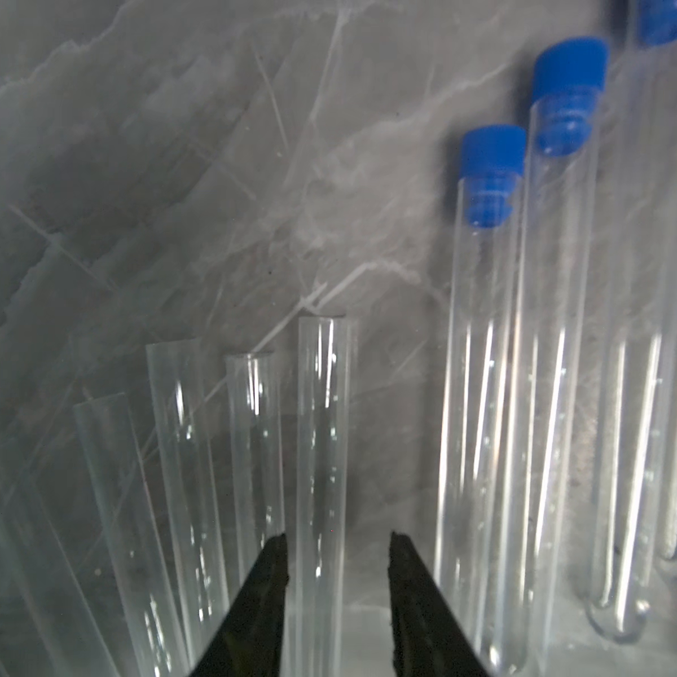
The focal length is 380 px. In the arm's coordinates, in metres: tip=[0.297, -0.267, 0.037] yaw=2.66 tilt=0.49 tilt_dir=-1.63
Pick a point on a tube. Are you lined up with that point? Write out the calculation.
Tube: pixel (104, 421)
Spot straight below the gripper: (365, 510)
Offset right in the image: about -0.093 m
Offset up in the image: about 0.022 m
Image right, in the arm's axes = (cos(yaw), sin(yaw)) = (cos(2.66), sin(2.66)) = (-0.886, 0.463)
Image up, in the arm's axes = (-sin(yaw), cos(yaw)) = (-0.463, -0.886)
Move = offset right * image right + offset up * image up = -0.093 * (-0.886, 0.463) + 0.022 * (-0.463, -0.886) = (0.072, -0.063) m
Goal = tip + move = (0.297, -0.267) + (0.072, -0.063) = (0.369, -0.330) m
Length of the move = sqrt(0.072^2 + (-0.063)^2) = 0.096 m
Lined up (within 0.02 m)? 0.096 >= 0.02, so no
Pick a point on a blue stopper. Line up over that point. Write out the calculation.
Blue stopper: pixel (570, 66)
Spot straight below the gripper: (365, 510)
Offset right in the image: about 0.051 m
Offset up in the image: about 0.109 m
Image right, in the arm's axes = (cos(yaw), sin(yaw)) = (cos(2.66), sin(2.66)) = (-0.886, 0.463)
Image up, in the arm's axes = (-sin(yaw), cos(yaw)) = (-0.463, -0.886)
Move = offset right * image right + offset up * image up = 0.051 * (-0.886, 0.463) + 0.109 * (-0.463, -0.886) = (-0.096, -0.073) m
Goal = tip + move = (0.297, -0.267) + (-0.096, -0.073) = (0.201, -0.340) m
Length of the move = sqrt((-0.096)^2 + (-0.073)^2) = 0.121 m
Lined up to begin with (within 0.02 m)? 0.121 >= 0.02, so no
